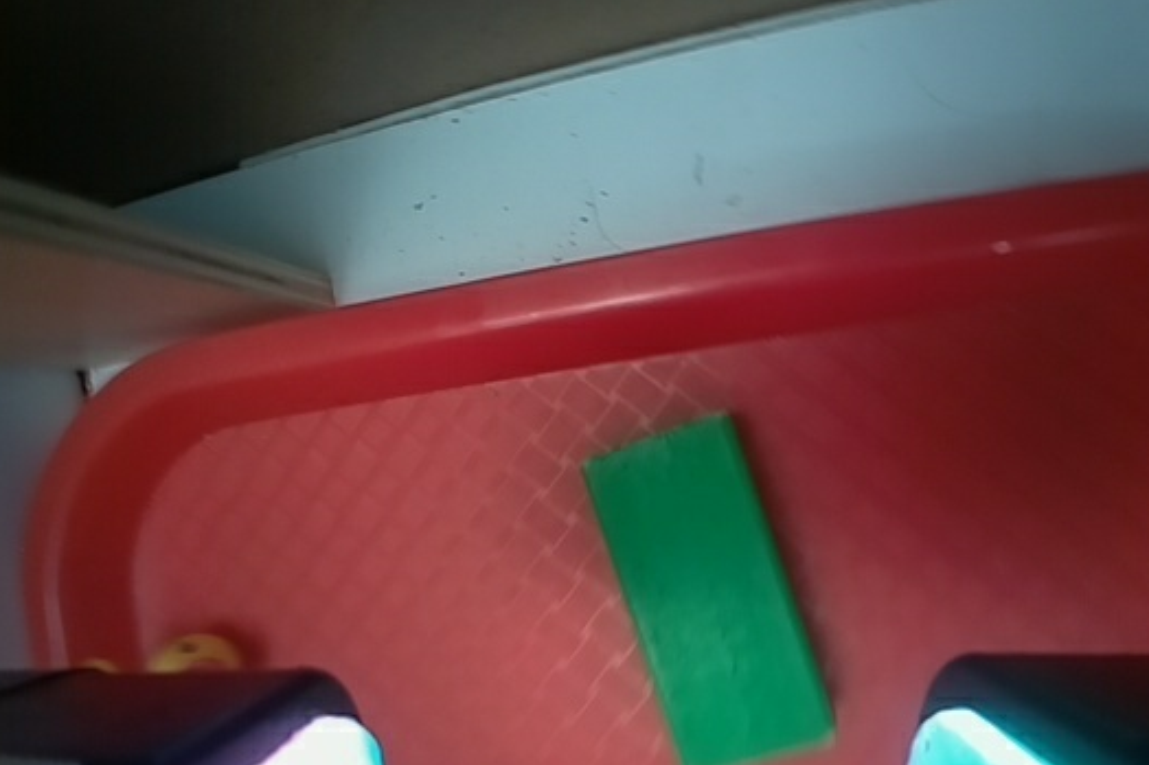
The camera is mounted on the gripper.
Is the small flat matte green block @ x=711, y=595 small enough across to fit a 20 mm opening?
No

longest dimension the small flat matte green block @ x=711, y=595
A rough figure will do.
7 cm

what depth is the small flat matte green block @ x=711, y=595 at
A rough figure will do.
14 cm

